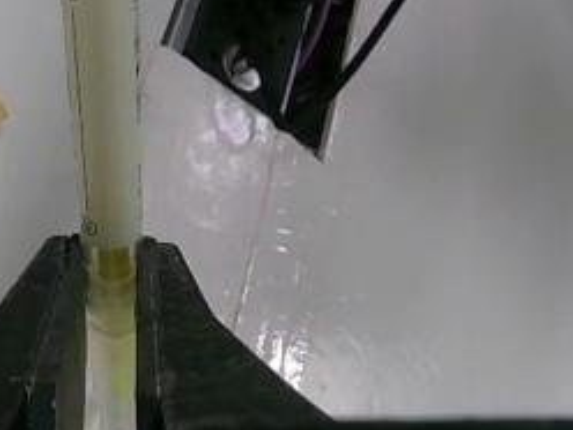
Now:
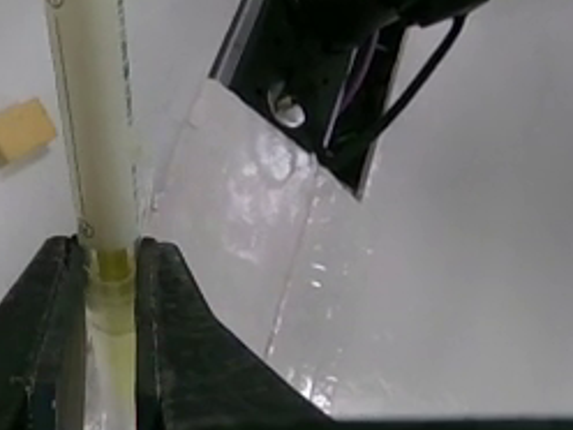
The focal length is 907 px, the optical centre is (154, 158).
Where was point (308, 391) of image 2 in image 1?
[283, 362]
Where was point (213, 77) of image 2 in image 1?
[166, 44]
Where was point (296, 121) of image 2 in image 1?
[253, 84]
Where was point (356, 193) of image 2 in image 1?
[318, 153]
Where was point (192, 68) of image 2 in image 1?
[144, 36]
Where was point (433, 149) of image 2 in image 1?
[393, 103]
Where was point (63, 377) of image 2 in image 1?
on the gripper
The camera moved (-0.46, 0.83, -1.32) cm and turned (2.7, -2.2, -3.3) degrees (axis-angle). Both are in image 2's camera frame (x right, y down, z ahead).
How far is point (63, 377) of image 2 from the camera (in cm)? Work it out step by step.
Same point in image 1: it moves with the camera, so can't triangulate
Depth ≈ 9.2 cm
